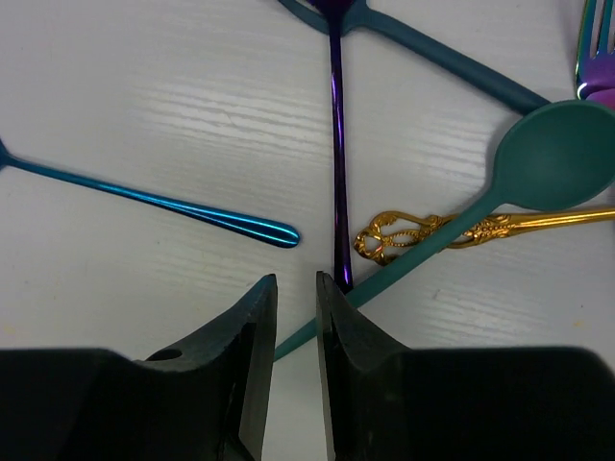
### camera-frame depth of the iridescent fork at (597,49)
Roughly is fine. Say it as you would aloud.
One hundred forty-five millimetres

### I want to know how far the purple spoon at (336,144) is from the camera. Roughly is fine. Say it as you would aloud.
One hundred sixty-seven millimetres

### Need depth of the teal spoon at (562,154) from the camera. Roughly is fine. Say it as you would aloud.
One hundred fifty millimetres

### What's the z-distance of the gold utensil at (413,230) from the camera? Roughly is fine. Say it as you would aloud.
One hundred sixty-nine millimetres

